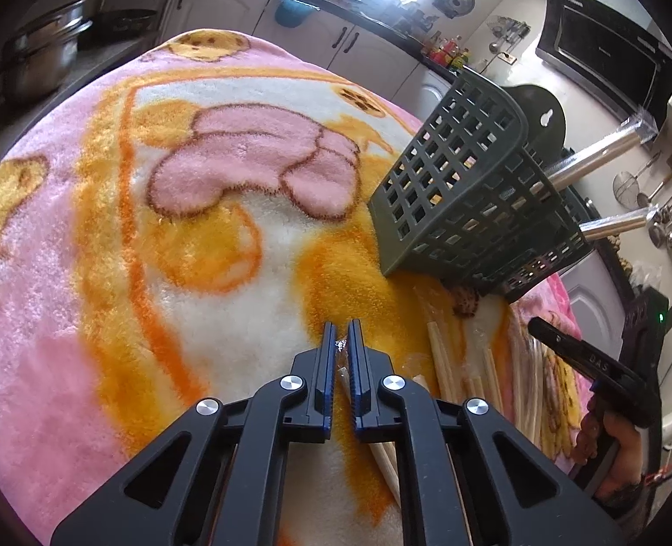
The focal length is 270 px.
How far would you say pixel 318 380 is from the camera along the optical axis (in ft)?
0.274

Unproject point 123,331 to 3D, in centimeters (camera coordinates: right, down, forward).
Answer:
(-8.0, 2.2, 7.5)

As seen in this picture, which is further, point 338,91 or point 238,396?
point 338,91

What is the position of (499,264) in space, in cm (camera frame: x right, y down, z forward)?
(12.3, -0.6, 17.6)

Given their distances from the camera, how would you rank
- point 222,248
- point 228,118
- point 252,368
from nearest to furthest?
point 252,368 < point 222,248 < point 228,118

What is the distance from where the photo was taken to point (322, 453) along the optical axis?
0.291 feet

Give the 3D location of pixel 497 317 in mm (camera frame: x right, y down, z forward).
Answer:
(141, 39, 201)

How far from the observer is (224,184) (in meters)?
0.135

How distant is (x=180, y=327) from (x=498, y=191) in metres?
0.155

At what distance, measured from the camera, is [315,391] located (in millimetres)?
80

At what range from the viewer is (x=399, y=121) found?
0.381m

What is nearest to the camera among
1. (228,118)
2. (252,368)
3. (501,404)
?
(252,368)

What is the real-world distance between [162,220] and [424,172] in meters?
0.142

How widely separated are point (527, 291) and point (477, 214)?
0.504 feet

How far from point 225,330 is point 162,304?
0.028 meters

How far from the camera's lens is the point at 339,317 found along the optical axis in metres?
0.128

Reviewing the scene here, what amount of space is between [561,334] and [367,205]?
221 mm

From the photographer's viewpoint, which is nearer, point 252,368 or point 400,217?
point 252,368

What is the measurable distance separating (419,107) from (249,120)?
4.073ft

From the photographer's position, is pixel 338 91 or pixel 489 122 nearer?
pixel 489 122

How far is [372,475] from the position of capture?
91mm

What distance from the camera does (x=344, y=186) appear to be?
0.621 feet

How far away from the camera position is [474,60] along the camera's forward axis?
1196 millimetres
